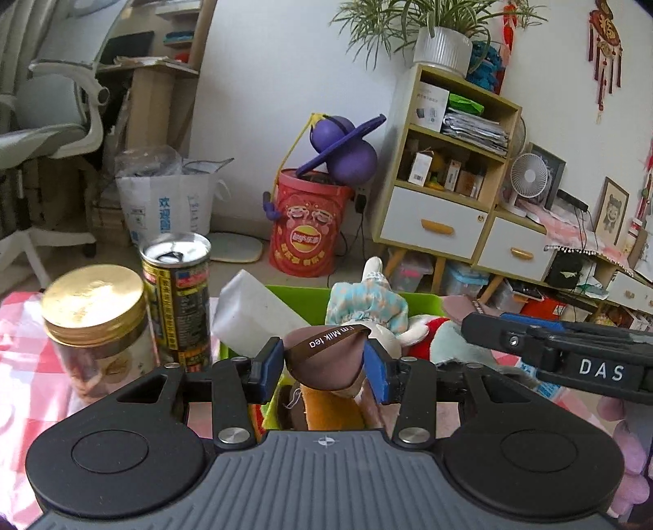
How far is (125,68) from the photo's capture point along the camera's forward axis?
0.67 m

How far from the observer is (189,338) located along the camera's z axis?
0.22 metres

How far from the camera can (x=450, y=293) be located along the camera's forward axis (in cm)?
115.2

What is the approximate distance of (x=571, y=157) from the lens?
3.458 ft

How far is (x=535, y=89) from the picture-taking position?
3.064 feet

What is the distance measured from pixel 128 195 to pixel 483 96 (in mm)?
1193

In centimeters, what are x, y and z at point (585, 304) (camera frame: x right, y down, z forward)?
(128.9, 14.6, 109.6)

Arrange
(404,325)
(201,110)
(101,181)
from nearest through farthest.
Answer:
(404,325) → (101,181) → (201,110)

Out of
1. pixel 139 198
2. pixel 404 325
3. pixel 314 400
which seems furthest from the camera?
pixel 139 198

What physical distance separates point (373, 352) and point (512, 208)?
1247mm

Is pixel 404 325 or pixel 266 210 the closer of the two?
pixel 404 325

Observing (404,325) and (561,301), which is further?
(561,301)

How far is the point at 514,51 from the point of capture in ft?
2.83

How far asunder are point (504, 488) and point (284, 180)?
1022mm

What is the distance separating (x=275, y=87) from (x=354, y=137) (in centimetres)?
44.0

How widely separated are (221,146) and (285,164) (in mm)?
294

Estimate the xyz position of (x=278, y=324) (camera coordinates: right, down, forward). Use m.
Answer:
(-0.034, 0.035, 0.215)

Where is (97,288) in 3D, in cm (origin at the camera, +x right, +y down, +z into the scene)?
(-15.8, 0.9, 16.8)

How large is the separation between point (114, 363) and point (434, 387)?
7.43 inches

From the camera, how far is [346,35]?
2.908ft

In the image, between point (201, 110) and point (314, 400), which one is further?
point (201, 110)

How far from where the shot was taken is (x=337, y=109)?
3.426ft

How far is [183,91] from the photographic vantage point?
102.3 centimetres
